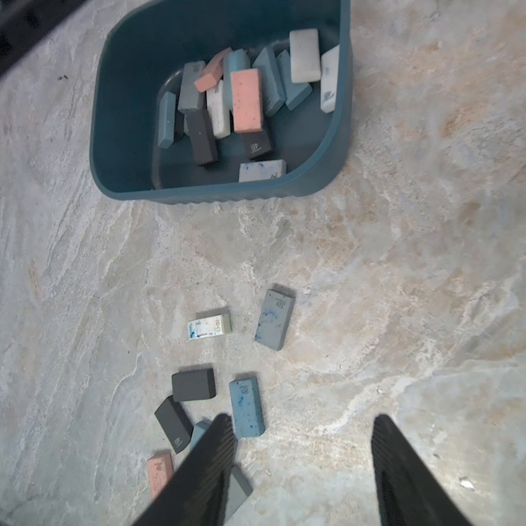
The lateral correction needed for the white-sleeved eraser at (330,57) is to the right.
Measured in the wrist cam image, the white-sleeved eraser at (330,57)'s vertical distance from the end effector's aim line is 120 millimetres up.
Pointing the TCP at the blue eraser at (298,92) means moving it in the image up.
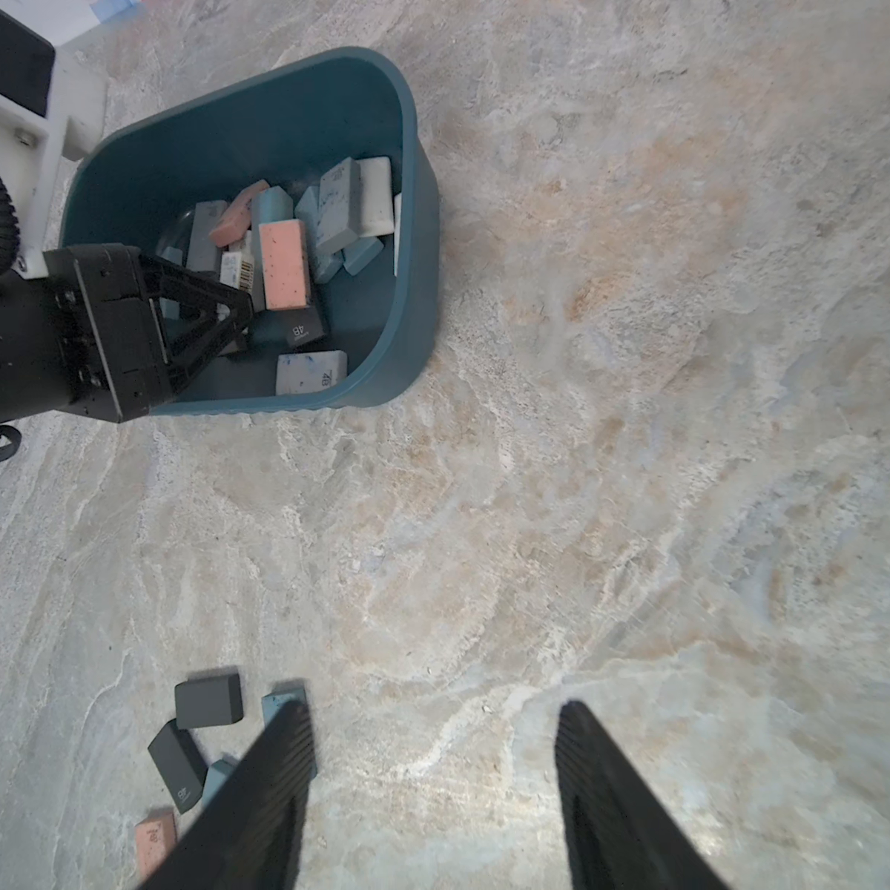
The lateral correction needed for the speckled pink eraser at (284,236) is to the left.
Measured in the wrist cam image, the speckled pink eraser at (284,236)'s vertical distance from the end effector's aim line is 60 millimetres up.
Pointing the TCP at the dark teal storage box at (328,109) means moving it in the image up.
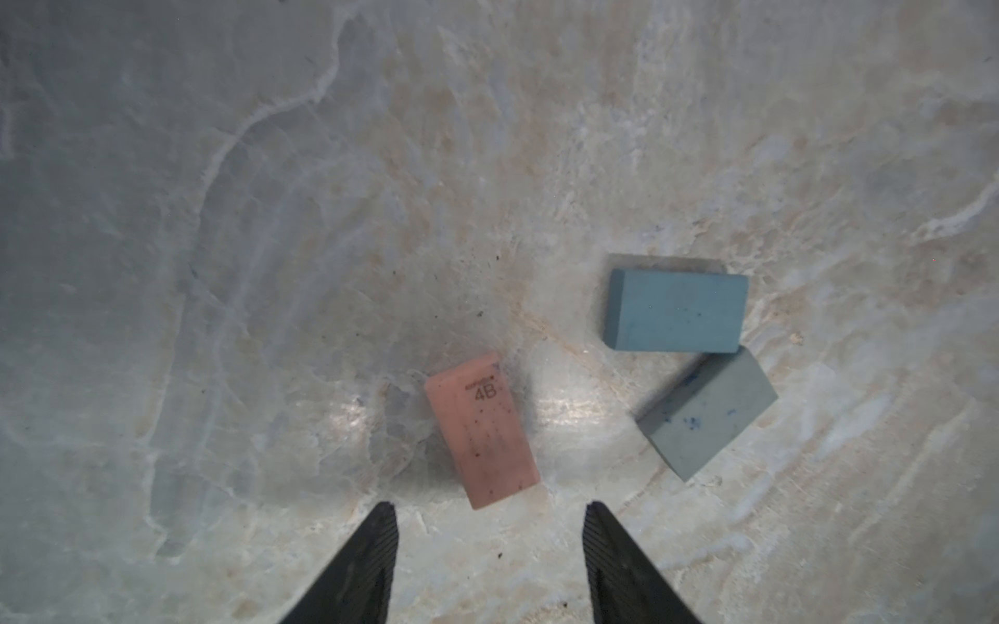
The lateral correction needed for the blue eraser at (667,310) is to the right.
Measured in the wrist cam image, the pink eraser at (476,414)'s vertical distance from the end effector's aim line is 13 millimetres up.
Pointing the TCP at the blue eraser at (667,310) means moving it in the image up.
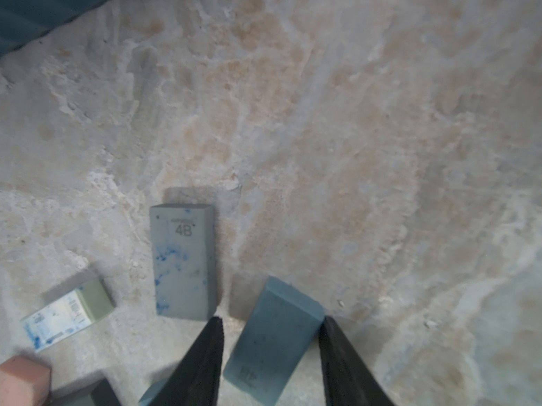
The lateral correction needed for the pink eraser at (22,377) is to the left.
Measured in the wrist cam image, the blue eraser at (286,316)'s vertical distance from the end effector's aim line is 9 millimetres up.
Pointing the TCP at the pink eraser at (22,377) means moving it in the image down.
